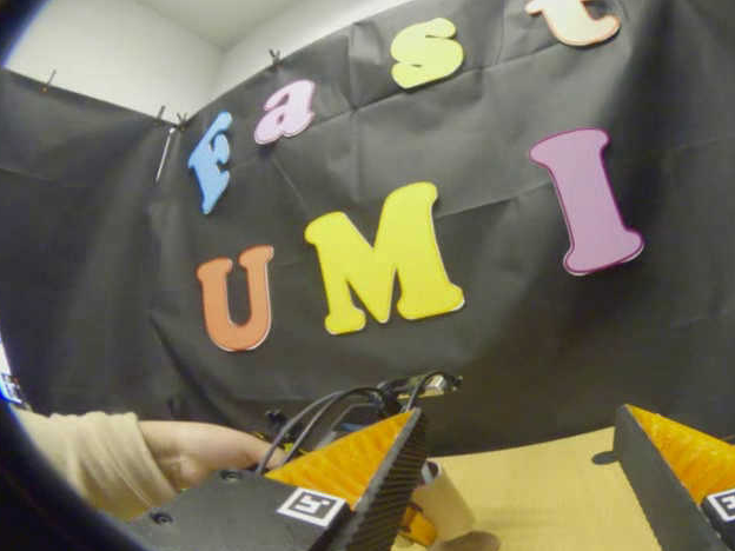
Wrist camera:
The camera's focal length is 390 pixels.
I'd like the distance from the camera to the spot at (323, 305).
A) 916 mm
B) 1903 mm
A
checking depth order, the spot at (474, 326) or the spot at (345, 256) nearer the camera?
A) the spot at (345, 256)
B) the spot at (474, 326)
B
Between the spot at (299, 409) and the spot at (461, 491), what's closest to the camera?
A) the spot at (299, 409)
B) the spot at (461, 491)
B
